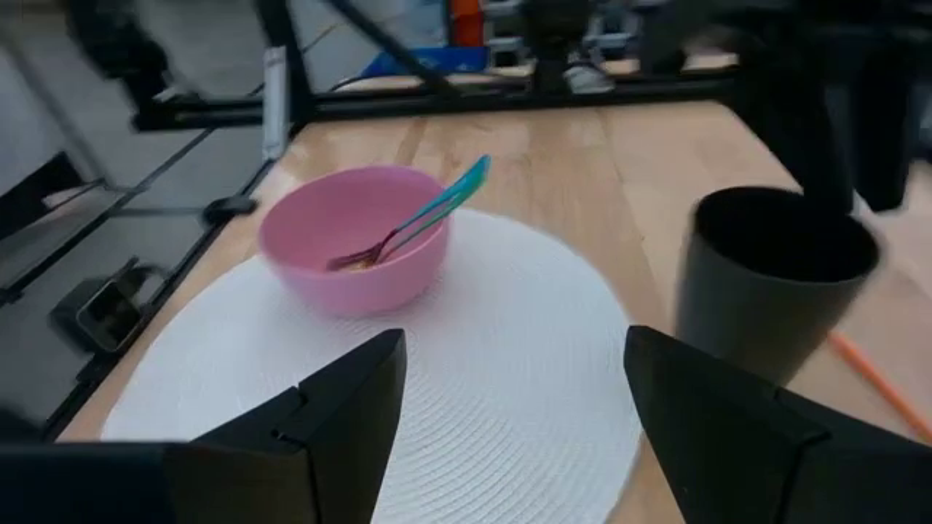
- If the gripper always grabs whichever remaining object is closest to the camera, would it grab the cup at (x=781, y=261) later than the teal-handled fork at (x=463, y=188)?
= no
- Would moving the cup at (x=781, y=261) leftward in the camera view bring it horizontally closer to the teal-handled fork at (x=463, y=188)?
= yes
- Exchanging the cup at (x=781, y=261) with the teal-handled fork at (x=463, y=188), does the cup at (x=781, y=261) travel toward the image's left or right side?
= left
